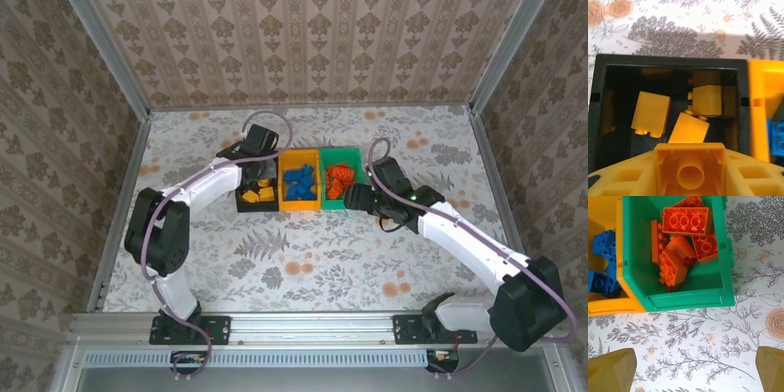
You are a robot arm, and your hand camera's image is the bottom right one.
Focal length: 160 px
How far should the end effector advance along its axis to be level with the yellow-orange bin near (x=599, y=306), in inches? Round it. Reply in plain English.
Along where the gripper points, the separation between its tips and the yellow-orange bin near (x=599, y=306) is 6 inches.
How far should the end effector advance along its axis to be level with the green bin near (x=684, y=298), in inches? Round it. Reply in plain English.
Along where the gripper points, the separation between its tips and the green bin near (x=684, y=298) is 4 inches.
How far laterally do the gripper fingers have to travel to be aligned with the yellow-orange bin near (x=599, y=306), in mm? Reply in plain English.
The TCP must translate sideways to align with the yellow-orange bin near (x=599, y=306), by 144 millimetres to the left.
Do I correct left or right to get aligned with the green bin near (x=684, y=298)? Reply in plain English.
Measured against the claw, the green bin near (x=684, y=298) lies left.
